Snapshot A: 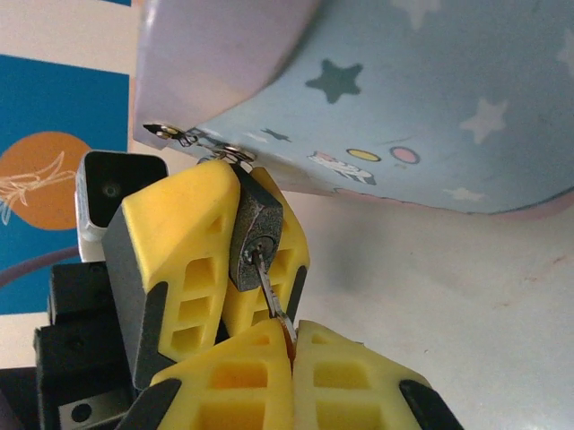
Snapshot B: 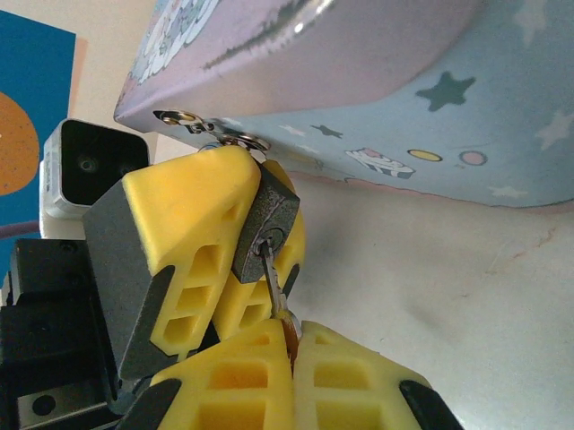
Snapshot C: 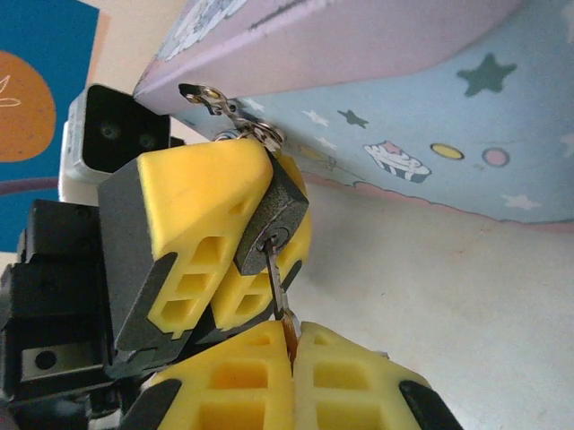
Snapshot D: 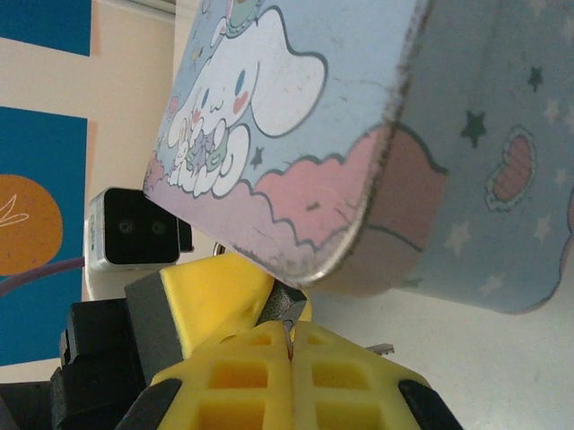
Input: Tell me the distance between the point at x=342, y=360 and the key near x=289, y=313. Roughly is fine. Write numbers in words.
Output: five centimetres
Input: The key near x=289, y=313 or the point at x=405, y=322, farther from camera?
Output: the point at x=405, y=322
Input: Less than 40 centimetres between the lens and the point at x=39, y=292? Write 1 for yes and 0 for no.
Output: 0
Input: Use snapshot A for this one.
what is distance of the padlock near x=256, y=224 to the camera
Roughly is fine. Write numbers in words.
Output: ten centimetres
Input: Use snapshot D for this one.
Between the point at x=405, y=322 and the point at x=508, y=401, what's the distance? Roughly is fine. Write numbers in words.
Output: five centimetres
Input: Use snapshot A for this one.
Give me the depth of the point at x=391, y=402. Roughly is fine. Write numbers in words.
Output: six centimetres
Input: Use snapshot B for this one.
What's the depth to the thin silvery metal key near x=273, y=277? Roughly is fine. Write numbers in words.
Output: ten centimetres
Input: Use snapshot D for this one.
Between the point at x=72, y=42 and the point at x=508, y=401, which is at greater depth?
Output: the point at x=72, y=42
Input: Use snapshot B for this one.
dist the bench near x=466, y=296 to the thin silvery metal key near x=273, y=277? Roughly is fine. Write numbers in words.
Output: seven centimetres
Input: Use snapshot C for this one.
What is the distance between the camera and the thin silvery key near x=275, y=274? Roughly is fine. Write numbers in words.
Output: ten centimetres
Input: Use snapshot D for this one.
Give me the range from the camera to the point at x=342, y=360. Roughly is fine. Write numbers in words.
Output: seven centimetres
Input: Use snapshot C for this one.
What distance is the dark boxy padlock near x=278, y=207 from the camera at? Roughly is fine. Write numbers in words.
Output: ten centimetres
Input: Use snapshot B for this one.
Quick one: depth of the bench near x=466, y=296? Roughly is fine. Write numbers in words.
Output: twelve centimetres
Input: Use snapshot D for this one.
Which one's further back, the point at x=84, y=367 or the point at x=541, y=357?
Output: the point at x=84, y=367
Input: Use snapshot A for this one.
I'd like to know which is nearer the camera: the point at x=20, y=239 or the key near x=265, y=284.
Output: the key near x=265, y=284
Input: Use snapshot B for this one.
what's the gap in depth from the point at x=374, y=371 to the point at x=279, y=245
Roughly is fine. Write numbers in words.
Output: four centimetres
